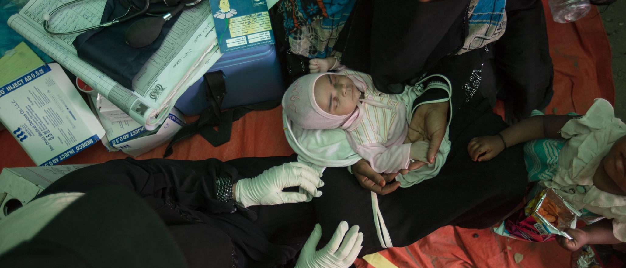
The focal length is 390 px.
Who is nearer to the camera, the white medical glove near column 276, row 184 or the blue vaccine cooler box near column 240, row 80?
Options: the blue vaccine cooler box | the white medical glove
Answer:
the white medical glove
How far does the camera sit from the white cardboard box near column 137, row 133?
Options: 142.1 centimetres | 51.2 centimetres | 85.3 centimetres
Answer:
85.3 centimetres
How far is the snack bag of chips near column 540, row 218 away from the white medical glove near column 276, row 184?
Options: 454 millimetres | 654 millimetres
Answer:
454 millimetres
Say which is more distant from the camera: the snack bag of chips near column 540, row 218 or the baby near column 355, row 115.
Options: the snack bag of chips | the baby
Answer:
the baby
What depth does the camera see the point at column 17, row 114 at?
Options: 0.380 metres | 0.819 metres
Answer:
0.819 metres
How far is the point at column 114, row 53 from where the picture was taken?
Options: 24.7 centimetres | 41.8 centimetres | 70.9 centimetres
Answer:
70.9 centimetres
